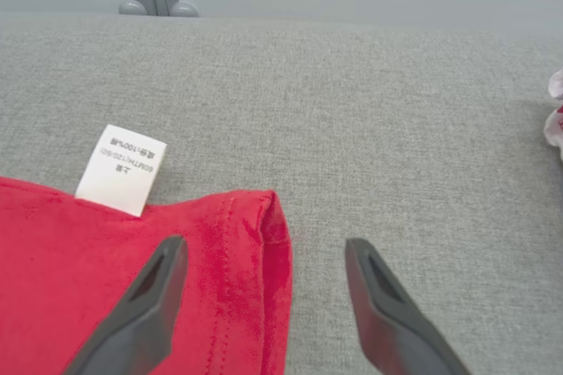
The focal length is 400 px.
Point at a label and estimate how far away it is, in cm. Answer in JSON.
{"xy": [120, 169], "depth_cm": 15.7}
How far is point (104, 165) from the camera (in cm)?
15.6
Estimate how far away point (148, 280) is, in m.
0.09
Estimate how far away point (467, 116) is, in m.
0.21
